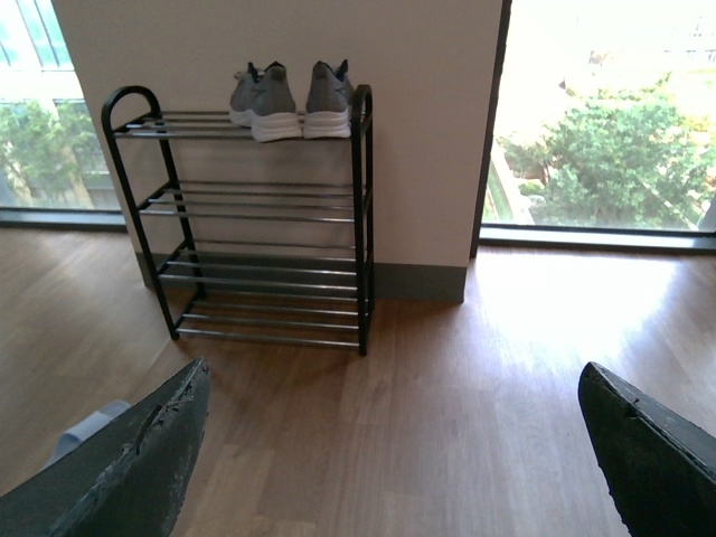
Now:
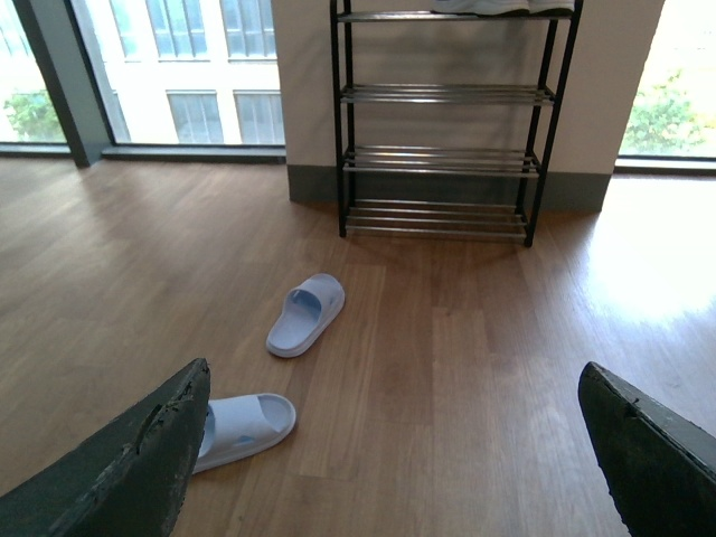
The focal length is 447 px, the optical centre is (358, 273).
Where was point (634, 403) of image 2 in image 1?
on the gripper
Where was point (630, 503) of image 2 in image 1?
on the gripper
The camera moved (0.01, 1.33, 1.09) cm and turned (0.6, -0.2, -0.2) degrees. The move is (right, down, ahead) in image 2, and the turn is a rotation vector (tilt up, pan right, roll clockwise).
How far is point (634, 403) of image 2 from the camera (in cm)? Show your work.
In image 1: it moves with the camera, so can't triangulate
Depth by eye ≈ 8.3 cm
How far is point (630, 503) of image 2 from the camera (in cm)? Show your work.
In image 1: it moves with the camera, so can't triangulate
Depth by eye ≈ 8.3 cm
